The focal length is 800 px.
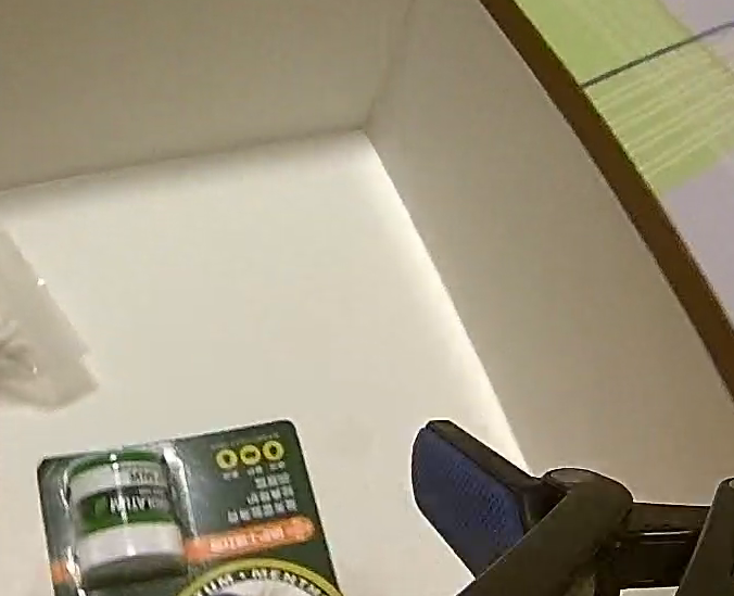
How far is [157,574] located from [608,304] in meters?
0.15

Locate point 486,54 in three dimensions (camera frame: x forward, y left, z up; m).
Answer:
(0.252, -0.041, 0.077)

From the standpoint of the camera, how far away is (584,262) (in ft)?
0.77

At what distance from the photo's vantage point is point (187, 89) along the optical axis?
0.28m

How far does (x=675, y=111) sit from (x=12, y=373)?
0.36m

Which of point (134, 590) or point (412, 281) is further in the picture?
point (412, 281)

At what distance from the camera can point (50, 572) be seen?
0.733 feet

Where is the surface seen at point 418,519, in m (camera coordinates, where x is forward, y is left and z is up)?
(0.263, -0.019, -0.074)

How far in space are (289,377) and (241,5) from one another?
0.425ft

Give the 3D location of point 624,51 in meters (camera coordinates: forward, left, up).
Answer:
(0.428, -0.152, 0.134)

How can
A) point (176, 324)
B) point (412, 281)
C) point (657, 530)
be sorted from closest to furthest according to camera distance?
1. point (657, 530)
2. point (176, 324)
3. point (412, 281)

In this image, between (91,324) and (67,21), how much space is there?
0.10 meters

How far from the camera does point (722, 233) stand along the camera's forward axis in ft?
1.23

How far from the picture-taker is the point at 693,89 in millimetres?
428

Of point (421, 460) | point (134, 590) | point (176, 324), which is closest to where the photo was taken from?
point (421, 460)

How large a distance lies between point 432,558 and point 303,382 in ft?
0.25

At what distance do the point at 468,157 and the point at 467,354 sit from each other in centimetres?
7.2

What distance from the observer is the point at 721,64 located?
450mm

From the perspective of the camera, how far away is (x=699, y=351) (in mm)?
197

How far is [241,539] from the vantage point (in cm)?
24.4

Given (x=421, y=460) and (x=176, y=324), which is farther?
(x=176, y=324)

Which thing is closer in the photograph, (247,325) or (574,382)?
(574,382)

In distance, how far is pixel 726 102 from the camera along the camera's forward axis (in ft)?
1.42
